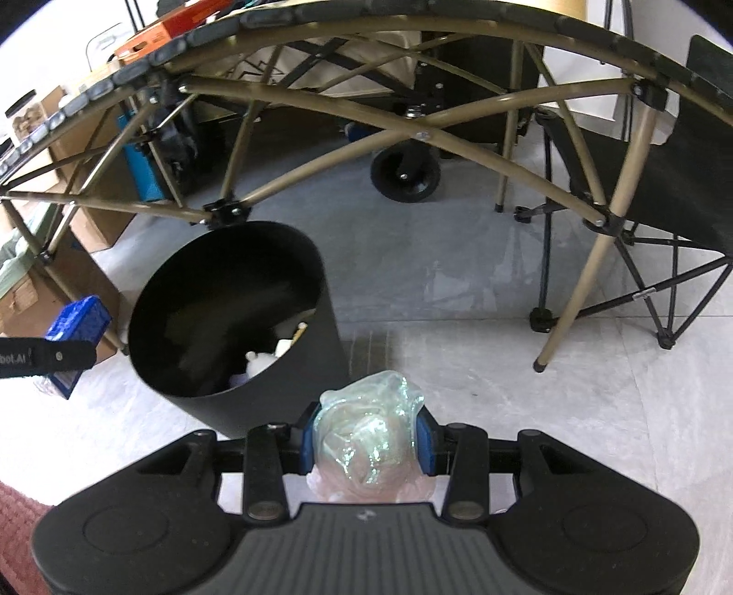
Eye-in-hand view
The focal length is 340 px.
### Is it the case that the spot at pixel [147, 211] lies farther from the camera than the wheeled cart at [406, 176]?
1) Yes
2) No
2) No

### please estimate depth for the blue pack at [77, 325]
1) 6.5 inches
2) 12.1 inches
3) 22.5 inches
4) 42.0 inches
1) 6.5 inches

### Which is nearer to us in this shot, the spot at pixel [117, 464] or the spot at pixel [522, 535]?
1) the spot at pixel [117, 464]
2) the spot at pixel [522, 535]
2) the spot at pixel [522, 535]

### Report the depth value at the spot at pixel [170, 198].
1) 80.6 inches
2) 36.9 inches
2) 36.9 inches

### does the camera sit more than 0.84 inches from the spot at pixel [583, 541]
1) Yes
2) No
1) Yes

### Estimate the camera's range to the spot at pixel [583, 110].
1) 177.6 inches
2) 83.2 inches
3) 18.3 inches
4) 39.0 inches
4) 39.0 inches

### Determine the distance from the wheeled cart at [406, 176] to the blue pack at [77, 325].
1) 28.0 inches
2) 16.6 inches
1) 28.0 inches

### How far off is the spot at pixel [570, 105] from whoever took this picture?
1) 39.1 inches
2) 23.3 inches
1) 39.1 inches

